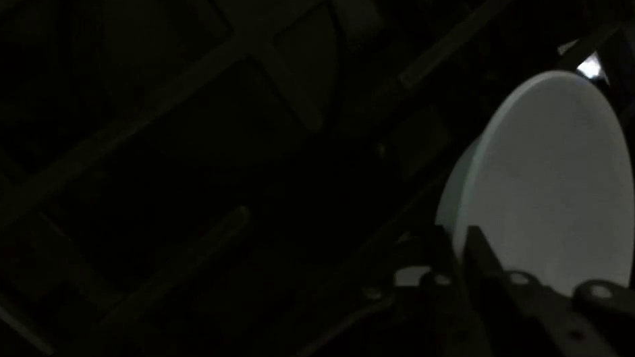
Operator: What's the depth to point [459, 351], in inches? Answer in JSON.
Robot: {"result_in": 3.5}
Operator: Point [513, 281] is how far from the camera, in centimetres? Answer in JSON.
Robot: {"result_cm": 12.2}
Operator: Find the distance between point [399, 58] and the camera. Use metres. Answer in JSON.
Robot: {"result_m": 0.259}
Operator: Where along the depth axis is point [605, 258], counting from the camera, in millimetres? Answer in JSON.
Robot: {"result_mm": 210}
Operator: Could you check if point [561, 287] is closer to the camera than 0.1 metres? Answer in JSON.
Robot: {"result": false}
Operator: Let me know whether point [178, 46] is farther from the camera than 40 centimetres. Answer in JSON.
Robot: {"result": false}
